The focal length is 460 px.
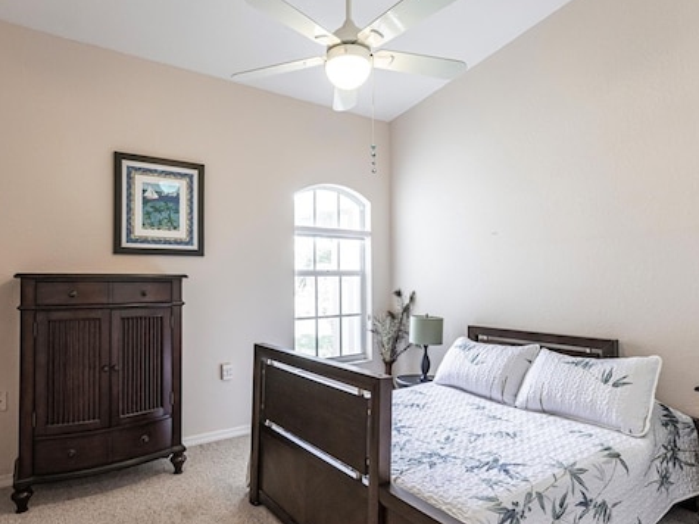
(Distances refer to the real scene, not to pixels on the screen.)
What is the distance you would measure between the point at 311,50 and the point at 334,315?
2361 millimetres

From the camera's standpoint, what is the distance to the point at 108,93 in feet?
10.6

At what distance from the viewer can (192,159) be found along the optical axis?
3607 millimetres

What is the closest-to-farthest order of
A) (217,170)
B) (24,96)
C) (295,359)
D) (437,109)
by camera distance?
(295,359) < (24,96) < (217,170) < (437,109)

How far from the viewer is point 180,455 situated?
9.90 feet

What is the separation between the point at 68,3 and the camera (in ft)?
9.11

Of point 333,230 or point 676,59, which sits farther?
point 333,230

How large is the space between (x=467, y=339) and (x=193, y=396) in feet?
7.24

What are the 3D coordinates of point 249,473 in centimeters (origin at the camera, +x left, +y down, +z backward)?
(61, 127, -272)

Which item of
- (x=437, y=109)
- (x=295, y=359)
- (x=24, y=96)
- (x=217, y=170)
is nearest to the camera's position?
(x=295, y=359)

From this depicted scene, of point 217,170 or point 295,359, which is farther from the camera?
point 217,170

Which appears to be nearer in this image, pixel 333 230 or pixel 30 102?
pixel 30 102

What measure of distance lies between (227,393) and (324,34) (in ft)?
9.21

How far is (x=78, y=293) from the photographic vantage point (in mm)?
2662

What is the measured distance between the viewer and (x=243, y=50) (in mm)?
3423

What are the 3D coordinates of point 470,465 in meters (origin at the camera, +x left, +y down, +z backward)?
(-0.52, 0.89, -2.04)

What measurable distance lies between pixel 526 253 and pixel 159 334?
2.76 metres

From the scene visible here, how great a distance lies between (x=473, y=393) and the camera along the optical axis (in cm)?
326

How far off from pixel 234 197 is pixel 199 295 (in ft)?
2.81

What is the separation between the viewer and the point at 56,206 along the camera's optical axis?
3.01 metres

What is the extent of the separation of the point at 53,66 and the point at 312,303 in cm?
274

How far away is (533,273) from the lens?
3642 millimetres

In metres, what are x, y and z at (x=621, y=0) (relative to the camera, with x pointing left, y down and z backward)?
(-1.75, -1.69, -3.18)
